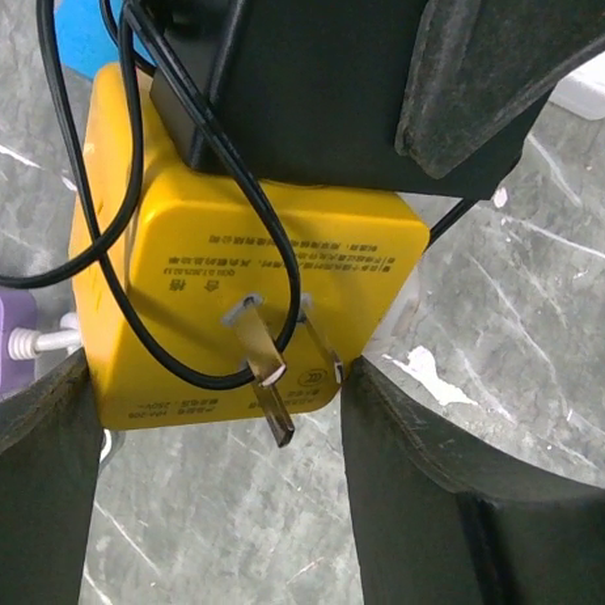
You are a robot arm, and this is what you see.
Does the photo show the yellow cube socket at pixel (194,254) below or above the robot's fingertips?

above

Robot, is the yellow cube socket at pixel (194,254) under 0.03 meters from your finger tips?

no

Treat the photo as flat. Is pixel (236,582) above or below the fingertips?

below

